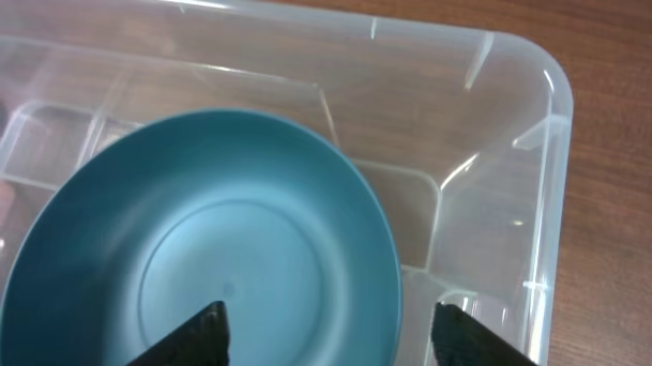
* **the blue bowl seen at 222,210 observed depth:** 24cm.
* **Wrist image vertical direction from the gripper axis for the container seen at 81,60:** Up.
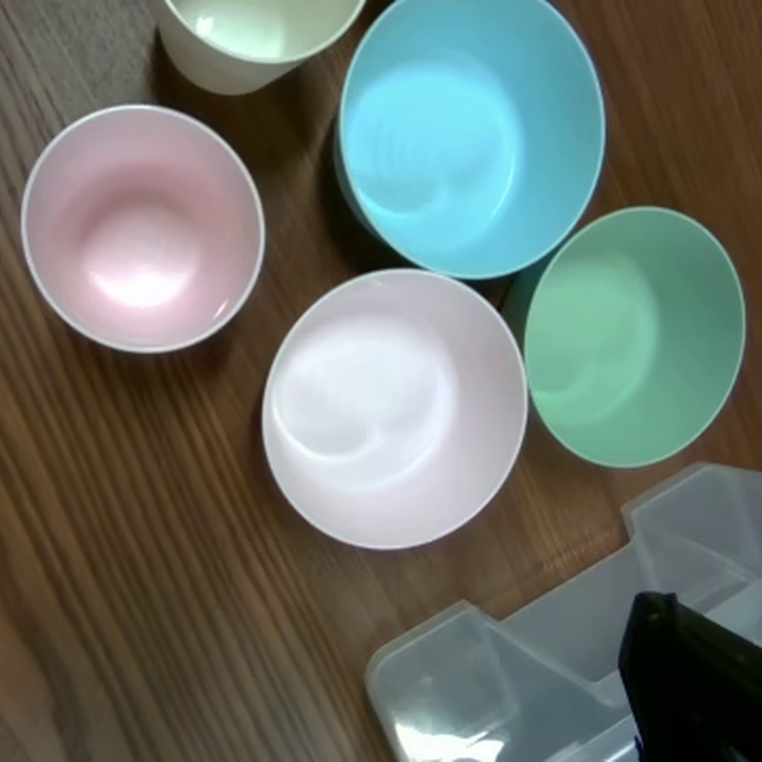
* **the light blue cup observed depth:** 32cm.
* **Wrist image vertical direction from the gripper axis for the light blue cup:** Up.
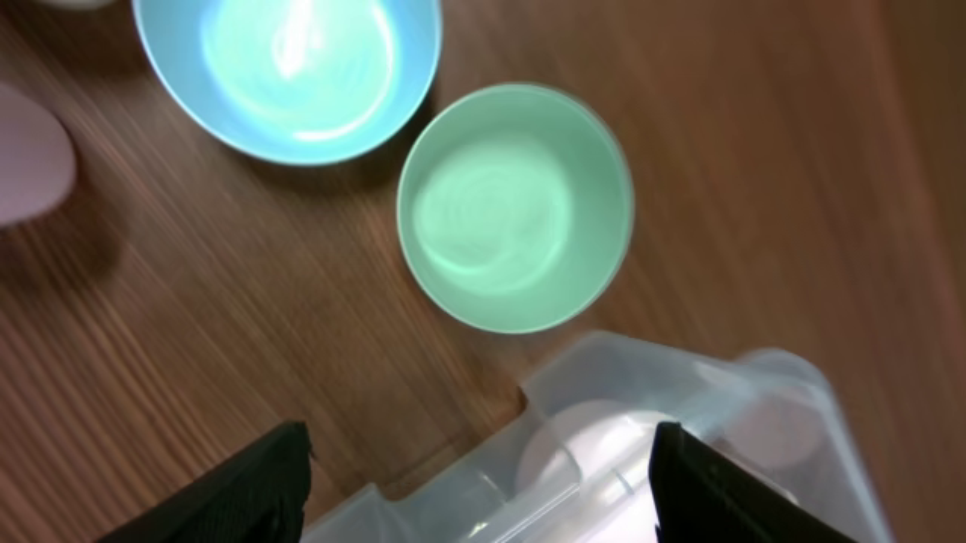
* **the light blue cup observed depth:** 24cm.
* **Wrist image vertical direction from the gripper axis for the container seen at 468,503:** Down.
